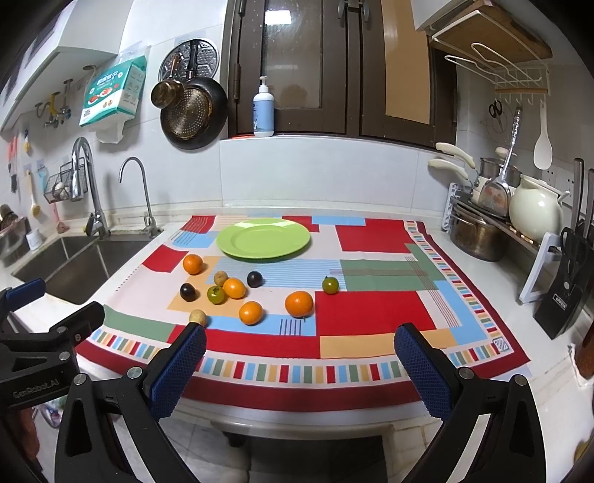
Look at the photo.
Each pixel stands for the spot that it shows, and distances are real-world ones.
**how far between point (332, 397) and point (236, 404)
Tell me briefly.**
roughly 4.0 in

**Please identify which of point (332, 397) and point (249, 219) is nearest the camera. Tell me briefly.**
Point (332, 397), by the look of it.

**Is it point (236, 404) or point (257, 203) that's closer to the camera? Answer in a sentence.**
Point (236, 404) is in front.

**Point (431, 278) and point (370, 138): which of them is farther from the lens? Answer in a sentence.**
Point (370, 138) is the more distant one.

